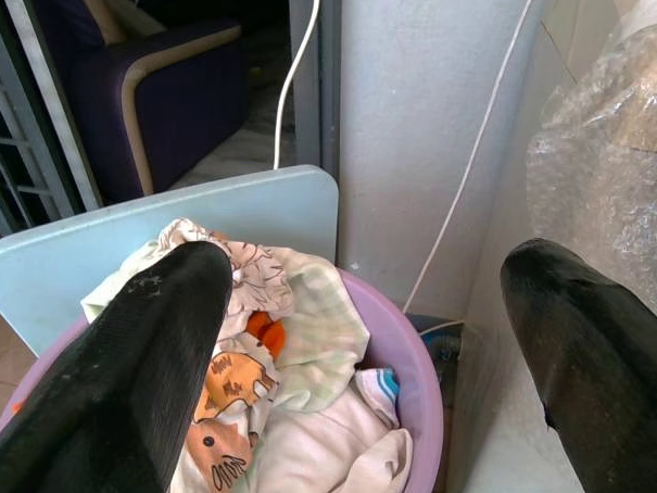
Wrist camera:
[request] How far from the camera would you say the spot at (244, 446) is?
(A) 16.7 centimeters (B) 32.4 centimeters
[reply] (B) 32.4 centimeters
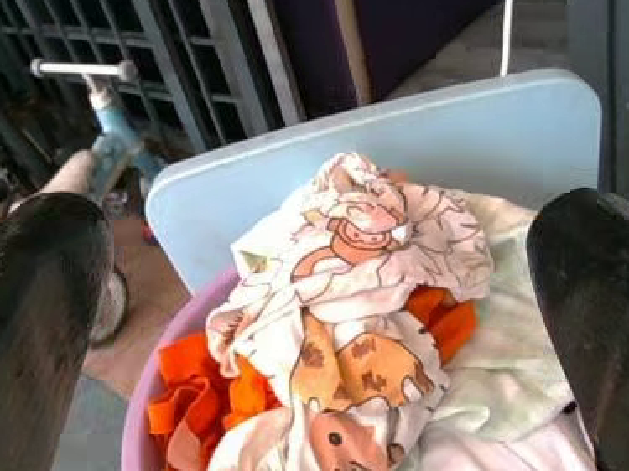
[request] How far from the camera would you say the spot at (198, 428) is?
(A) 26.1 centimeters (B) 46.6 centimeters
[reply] (B) 46.6 centimeters
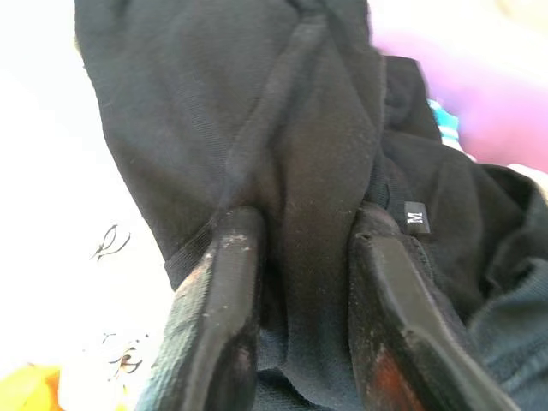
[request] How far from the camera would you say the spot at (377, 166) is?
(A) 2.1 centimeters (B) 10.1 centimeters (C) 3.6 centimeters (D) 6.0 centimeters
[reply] (B) 10.1 centimeters
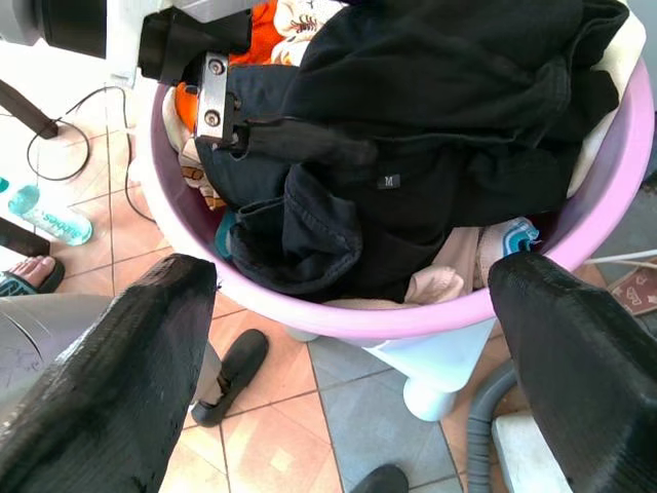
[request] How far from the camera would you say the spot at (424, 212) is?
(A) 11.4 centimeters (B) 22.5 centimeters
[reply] (B) 22.5 centimeters
